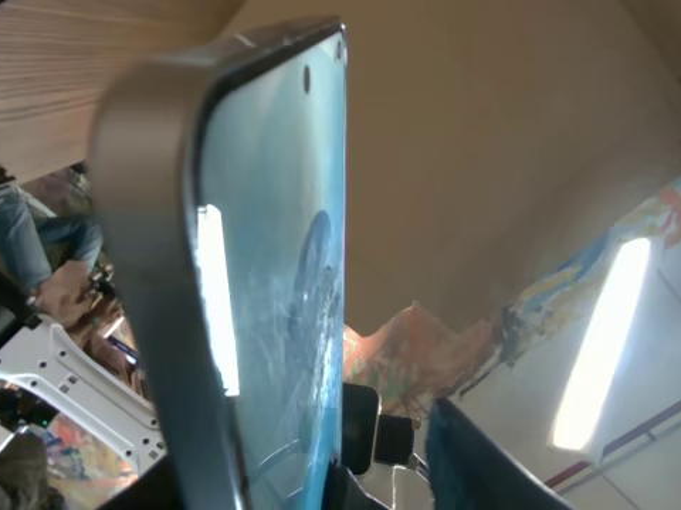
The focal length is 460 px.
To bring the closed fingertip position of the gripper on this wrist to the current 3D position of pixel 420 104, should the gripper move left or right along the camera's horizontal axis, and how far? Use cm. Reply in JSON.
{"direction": "right", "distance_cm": 14.4}

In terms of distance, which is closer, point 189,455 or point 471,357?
point 189,455

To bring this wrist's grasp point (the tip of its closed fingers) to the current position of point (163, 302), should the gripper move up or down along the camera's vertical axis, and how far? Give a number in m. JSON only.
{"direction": "up", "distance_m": 0.029}

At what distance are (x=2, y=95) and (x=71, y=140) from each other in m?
0.222

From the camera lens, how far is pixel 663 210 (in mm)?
2292

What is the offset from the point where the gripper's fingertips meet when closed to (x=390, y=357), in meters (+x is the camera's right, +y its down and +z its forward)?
(0.331, 0.641, 2.920)

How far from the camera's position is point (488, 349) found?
2931mm

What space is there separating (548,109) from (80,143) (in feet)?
2.514

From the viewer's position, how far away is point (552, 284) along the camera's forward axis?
2.701 metres

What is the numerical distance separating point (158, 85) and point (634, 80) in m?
0.934

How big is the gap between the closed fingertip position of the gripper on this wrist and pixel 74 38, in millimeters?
507

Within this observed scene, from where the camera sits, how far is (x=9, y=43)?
1.249 ft

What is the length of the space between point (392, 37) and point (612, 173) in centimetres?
47.2

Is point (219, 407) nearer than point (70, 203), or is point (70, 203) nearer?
point (219, 407)

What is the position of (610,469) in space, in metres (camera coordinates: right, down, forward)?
(1.427, 1.135, 2.390)

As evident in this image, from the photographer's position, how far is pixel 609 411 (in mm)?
2419

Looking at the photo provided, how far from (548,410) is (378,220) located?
8.079ft

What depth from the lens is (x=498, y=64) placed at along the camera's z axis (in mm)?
784

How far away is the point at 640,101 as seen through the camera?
30.86 inches

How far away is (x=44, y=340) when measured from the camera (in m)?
0.440

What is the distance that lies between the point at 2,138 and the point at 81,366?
0.259 metres

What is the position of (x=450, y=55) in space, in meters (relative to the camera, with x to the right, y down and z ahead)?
(0.189, -0.342, 0.786)

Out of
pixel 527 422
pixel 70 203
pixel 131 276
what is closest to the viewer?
pixel 131 276

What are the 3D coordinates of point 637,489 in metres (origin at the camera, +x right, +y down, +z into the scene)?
(1.513, 1.196, 2.302)

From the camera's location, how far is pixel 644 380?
7.729 ft

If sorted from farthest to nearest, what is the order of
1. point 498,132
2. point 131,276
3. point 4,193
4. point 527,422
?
point 527,422 > point 498,132 > point 4,193 > point 131,276

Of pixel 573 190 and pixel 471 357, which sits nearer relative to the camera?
pixel 573 190
